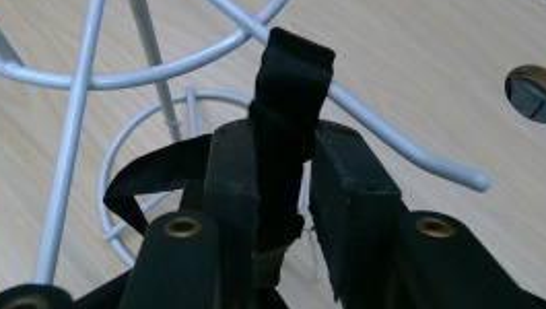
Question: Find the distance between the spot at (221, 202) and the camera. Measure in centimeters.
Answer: 7.6 centimeters

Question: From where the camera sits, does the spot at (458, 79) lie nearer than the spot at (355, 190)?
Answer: no

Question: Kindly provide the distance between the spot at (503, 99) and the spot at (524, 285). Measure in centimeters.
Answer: 12.9 centimeters

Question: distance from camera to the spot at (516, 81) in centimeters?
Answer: 36.0 centimeters

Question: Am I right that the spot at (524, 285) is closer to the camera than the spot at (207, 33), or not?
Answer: yes

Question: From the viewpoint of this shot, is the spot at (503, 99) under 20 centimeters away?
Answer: no

